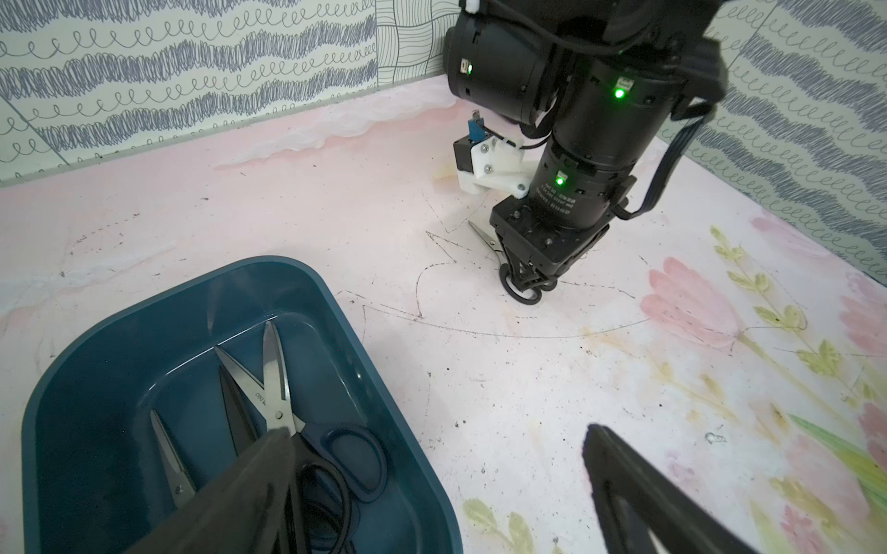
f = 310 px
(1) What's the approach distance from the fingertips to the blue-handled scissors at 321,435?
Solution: 9 cm.
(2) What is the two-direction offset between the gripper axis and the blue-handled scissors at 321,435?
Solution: 8 cm to the left, then 11 cm down.
